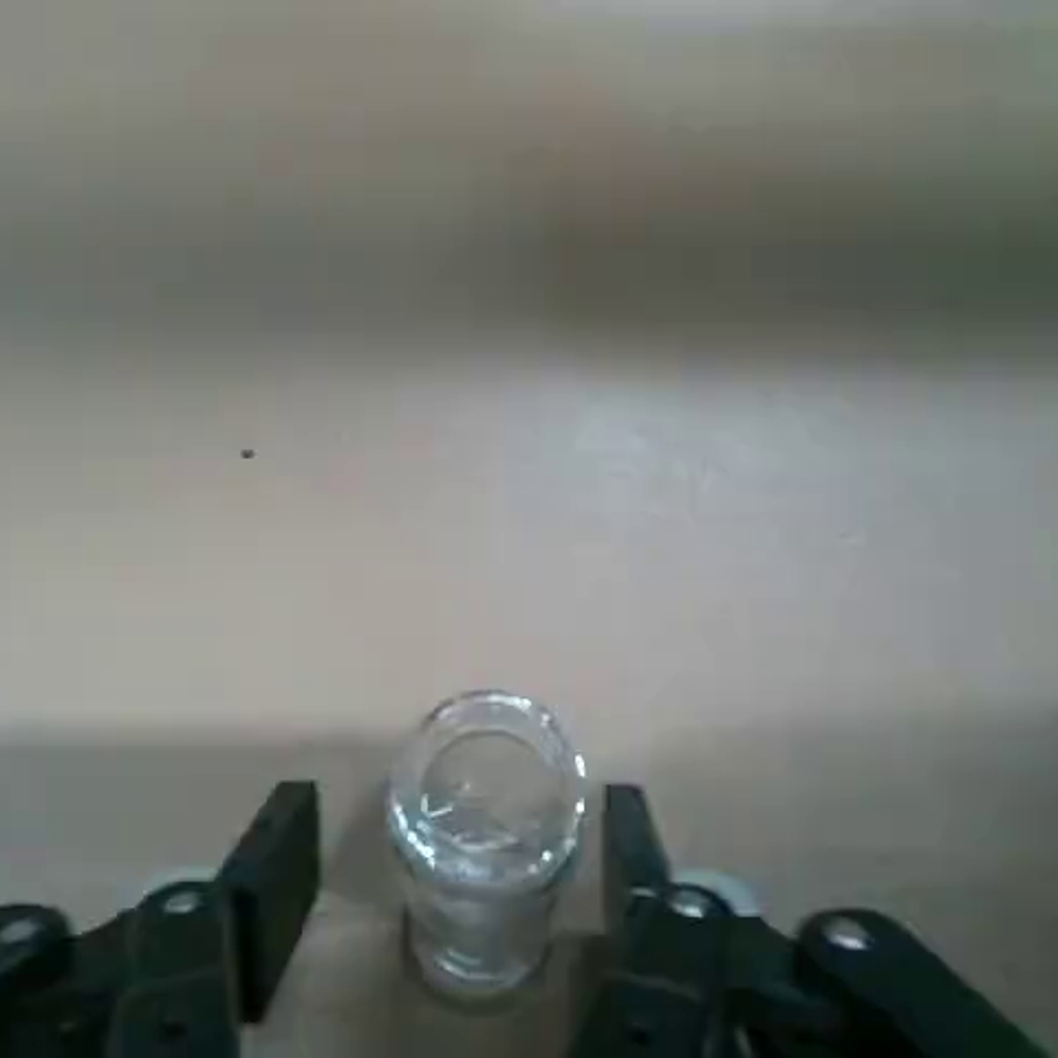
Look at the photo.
[request] Before the grasp: does the sample vial at pixel column 483, row 845 fit within a 4.4 centimeters grip aperture? (yes/no)
[reply] Yes
[request] How far away does the sample vial at pixel column 483, row 845 sit from the point where this was shot (cm)?
[reply] 12.2 centimeters
